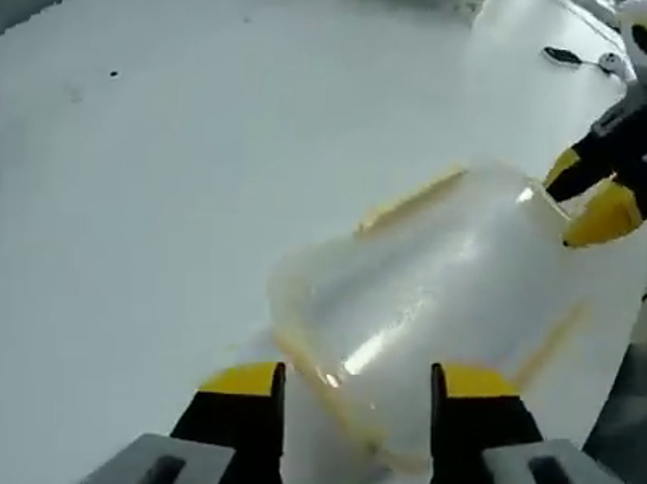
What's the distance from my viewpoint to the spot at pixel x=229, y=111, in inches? It's roughly 12.1 inches from the lens.
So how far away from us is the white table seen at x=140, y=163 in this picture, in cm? I'd say 27.2 centimeters.
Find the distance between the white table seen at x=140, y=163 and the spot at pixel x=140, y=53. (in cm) 22.2 centimeters or so.
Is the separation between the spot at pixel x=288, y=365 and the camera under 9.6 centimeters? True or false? false
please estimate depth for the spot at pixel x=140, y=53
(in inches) 14.4 inches, roughly.
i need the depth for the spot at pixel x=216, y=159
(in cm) Roughly 27.6 centimeters from the viewpoint.
